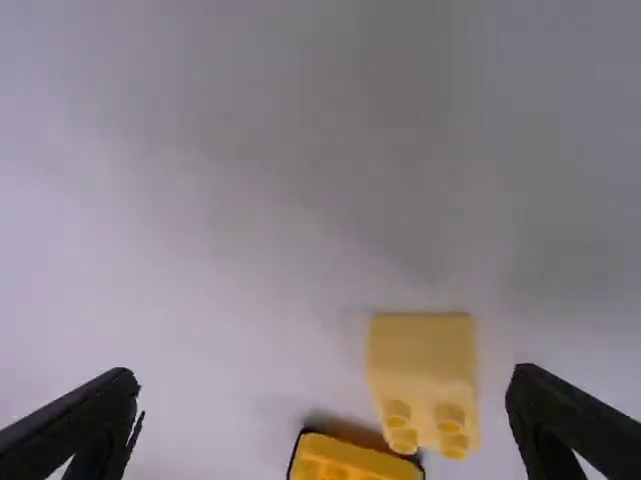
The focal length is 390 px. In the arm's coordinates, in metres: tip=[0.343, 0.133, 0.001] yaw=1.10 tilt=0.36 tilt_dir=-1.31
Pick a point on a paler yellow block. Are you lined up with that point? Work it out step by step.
Paler yellow block: pixel (422, 354)
Spot straight below the gripper: (359, 274)
Gap right in the picture ≈ 0.023 m
Gap up in the picture ≈ -0.015 m
Picture right, in the arm's axes = (cos(yaw), sin(yaw)) = (cos(1.10), sin(1.10)) = (0.454, 0.891)
Picture up, in the arm's axes = (-sin(yaw), cos(yaw)) = (-0.891, 0.454)
Move = gap right * picture right + gap up * picture up = 0.023 * (0.454, 0.891) + (-0.015) * (-0.891, 0.454) = (0.024, 0.014) m
Target = tip + move = (0.343, 0.133) + (0.024, 0.014) = (0.367, 0.147) m
Length of the move = sqrt(0.024^2 + 0.014^2) = 0.028 m
Lined up (within 0.02 m)? 0.028 >= 0.02, so no
